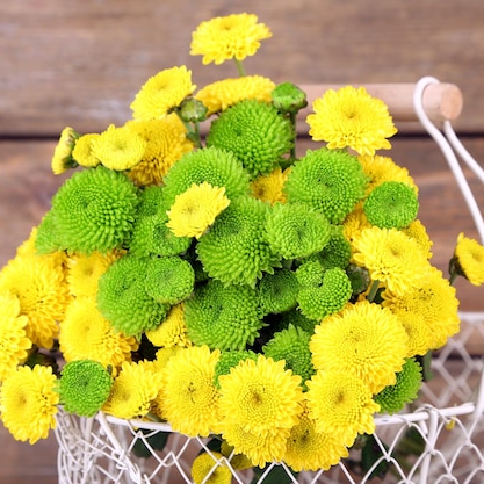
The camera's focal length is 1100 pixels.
Has the surface at 175,143 got more than 1 metre of space between it and the camera?
No
what is distance of the bouquet in basket at 221,274 to the camera
A rough figure will do.
Approx. 0.46 metres
i need the depth for the green flower at 94,210
A rough figure will do.
Approx. 0.49 metres
Distance from the surface at 476,261 to the bouquet in basket at 221,274? A rough figure will do.
Approx. 0.12 metres
More than 0.2 metres between the camera and the surface at 476,261?
Yes
depth from camera for the surface at 331,209
A rough figure will do.
Approx. 0.48 metres
From the camera, how far is the surface at 226,181? A rough figure will do.
Approx. 0.48 metres
